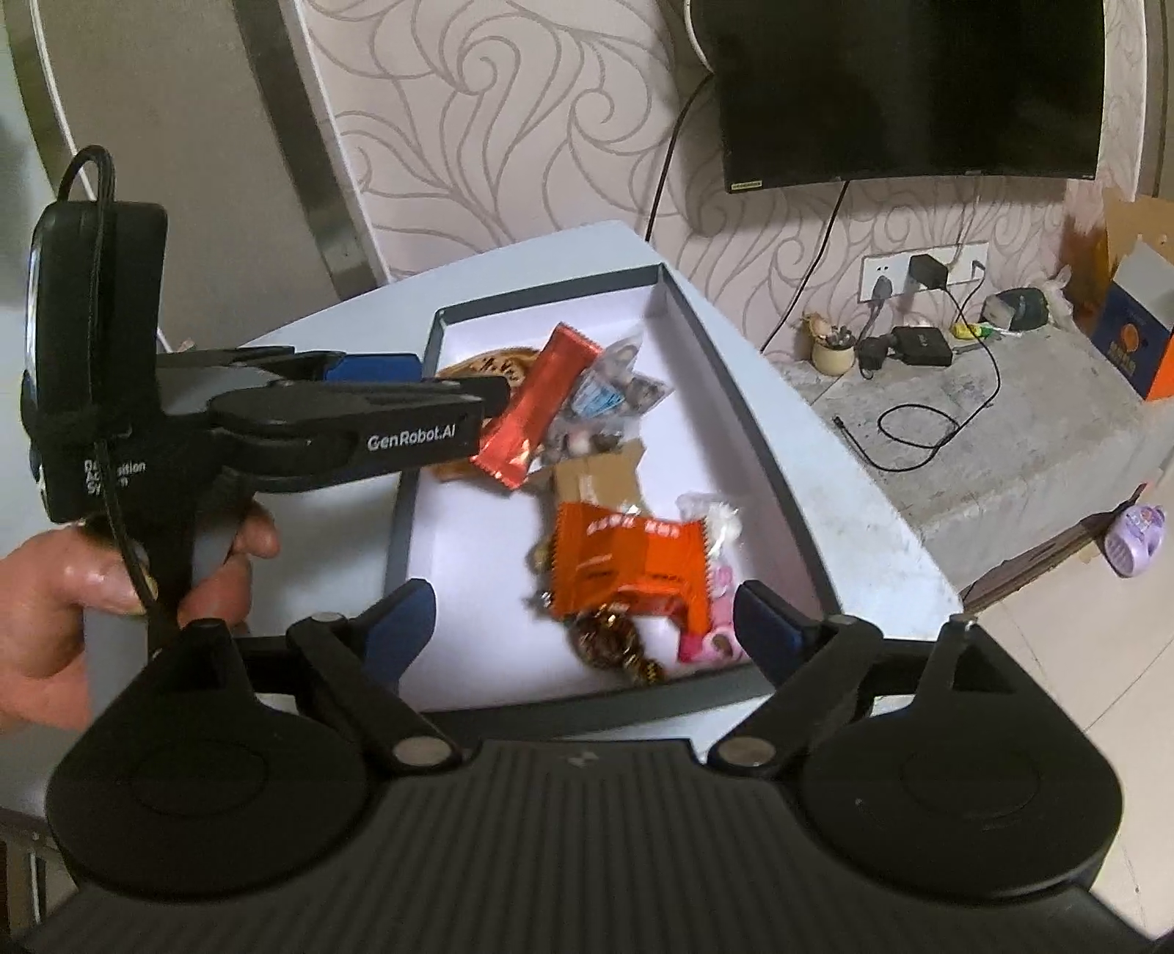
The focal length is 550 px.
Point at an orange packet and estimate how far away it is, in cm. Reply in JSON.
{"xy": [642, 564], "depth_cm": 21.0}
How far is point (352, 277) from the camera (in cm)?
62.9
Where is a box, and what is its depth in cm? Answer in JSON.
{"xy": [499, 671], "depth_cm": 23.2}
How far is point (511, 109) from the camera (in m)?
0.581
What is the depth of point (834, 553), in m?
0.242
